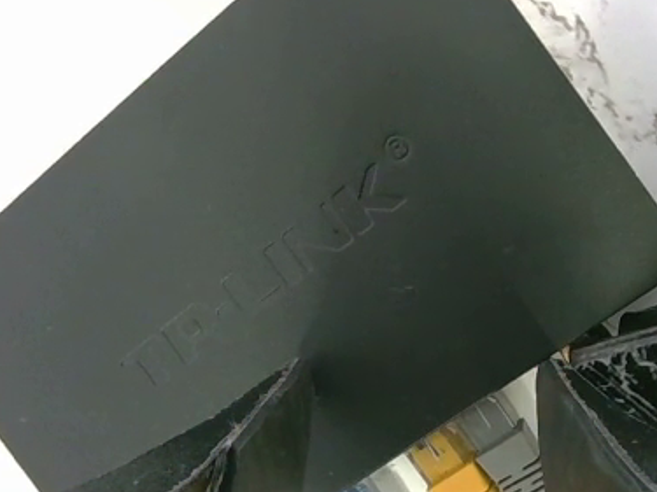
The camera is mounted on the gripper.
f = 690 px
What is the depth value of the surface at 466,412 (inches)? Around 6.0 inches
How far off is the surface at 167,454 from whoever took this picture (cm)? Around 9.4 centimeters
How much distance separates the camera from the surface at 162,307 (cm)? Around 16.3 centimeters
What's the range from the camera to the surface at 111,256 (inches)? Around 6.5 inches
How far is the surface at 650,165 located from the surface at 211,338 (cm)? Around 10.8 centimeters
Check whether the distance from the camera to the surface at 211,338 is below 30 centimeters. Yep
